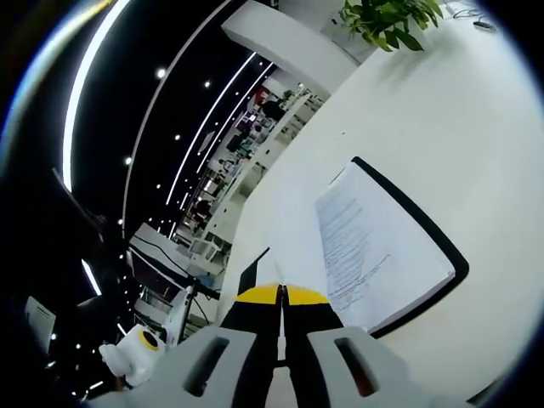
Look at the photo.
> 800 cm — is the spot at pixel (173, 257) closer than that to the camera?
(A) Yes
(B) No
A
> 40 cm — is the spot at pixel (291, 280) closer than that to the camera?
(A) No
(B) Yes
B
> 9 cm — is the spot at pixel (314, 348) closer than that to the camera?
(A) No
(B) Yes
B
> 80 cm — is the spot at pixel (338, 179) closer than that to the camera?
(A) Yes
(B) No
A
> 600 cm — is the spot at pixel (248, 183) closer than that to the camera?
(A) Yes
(B) No
A
